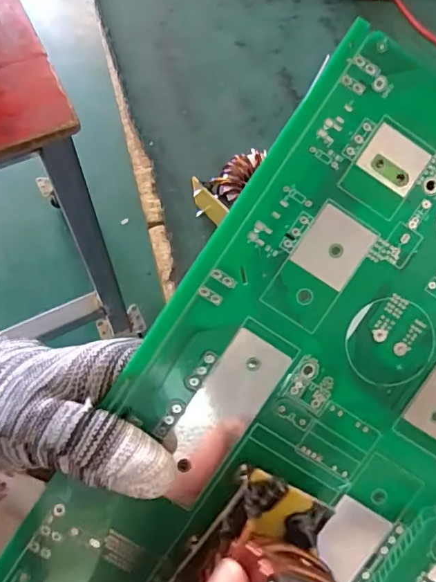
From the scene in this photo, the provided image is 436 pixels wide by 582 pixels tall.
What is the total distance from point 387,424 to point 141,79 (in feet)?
1.255

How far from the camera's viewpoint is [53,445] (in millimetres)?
183

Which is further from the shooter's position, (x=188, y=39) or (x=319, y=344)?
(x=188, y=39)

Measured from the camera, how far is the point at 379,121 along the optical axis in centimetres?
17.6

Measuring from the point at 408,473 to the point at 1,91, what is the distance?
452mm

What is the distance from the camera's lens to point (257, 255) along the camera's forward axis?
18.5 cm

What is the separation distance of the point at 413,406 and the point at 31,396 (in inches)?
5.95

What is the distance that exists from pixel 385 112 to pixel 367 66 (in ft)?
0.060

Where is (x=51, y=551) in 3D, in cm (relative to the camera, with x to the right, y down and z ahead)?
(-6.7, 10.2, 20.9)

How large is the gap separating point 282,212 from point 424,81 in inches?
2.82

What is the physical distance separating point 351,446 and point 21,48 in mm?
479

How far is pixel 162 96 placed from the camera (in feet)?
1.433

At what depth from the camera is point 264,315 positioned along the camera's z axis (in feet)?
0.624

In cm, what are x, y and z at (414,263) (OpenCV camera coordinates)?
(7.6, -1.2, 18.9)

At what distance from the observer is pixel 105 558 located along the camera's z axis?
0.694 ft

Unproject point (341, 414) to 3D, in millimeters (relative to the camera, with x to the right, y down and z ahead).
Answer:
(49, 47, 201)

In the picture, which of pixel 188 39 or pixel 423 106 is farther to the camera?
pixel 188 39

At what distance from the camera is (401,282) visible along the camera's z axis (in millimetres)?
191

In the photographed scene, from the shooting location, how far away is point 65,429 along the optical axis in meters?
0.185

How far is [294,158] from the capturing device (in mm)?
178

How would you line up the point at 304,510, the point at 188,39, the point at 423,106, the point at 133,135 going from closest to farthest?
the point at 423,106, the point at 304,510, the point at 133,135, the point at 188,39

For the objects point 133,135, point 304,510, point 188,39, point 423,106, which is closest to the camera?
point 423,106
